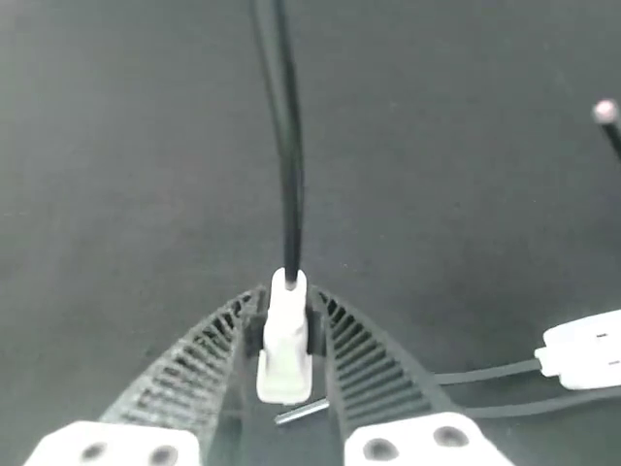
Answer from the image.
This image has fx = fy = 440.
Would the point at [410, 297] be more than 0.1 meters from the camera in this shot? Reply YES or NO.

YES

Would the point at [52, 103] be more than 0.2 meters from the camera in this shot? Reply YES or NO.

YES

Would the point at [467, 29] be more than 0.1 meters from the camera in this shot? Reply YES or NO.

YES

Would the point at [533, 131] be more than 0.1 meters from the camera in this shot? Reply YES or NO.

YES

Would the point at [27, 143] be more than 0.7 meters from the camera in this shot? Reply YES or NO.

NO

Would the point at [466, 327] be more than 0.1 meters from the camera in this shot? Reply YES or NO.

YES

